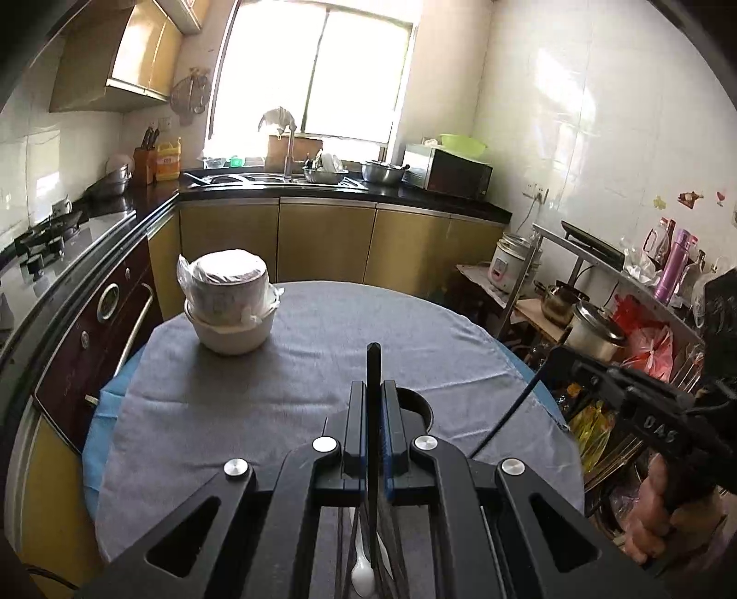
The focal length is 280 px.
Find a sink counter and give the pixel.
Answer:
(277, 182)

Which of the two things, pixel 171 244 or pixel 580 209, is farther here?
pixel 580 209

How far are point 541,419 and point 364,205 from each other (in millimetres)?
1054

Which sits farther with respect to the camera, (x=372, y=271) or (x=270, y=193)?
(x=372, y=271)

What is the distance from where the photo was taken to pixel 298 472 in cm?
6.3

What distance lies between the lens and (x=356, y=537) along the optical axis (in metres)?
0.248

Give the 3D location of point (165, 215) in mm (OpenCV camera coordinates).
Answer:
(-698, -302, 763)

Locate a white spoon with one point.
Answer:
[362,576]

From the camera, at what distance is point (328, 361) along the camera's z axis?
511mm

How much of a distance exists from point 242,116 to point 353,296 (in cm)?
138.4

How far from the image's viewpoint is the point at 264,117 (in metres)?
1.098

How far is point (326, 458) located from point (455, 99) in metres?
2.171

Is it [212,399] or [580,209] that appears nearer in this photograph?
[212,399]

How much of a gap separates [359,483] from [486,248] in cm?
167.9

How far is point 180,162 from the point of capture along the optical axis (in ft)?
3.972

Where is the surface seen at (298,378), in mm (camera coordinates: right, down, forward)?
(-119, 135, 462)

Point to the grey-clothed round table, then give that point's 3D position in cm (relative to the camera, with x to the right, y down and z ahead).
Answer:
(323,360), at (-8.4, 11.2, 51.4)

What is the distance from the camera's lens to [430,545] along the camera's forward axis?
0.245m

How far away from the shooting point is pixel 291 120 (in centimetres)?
121.5

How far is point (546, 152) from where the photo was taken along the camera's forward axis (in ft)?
3.924

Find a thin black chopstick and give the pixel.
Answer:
[374,364]
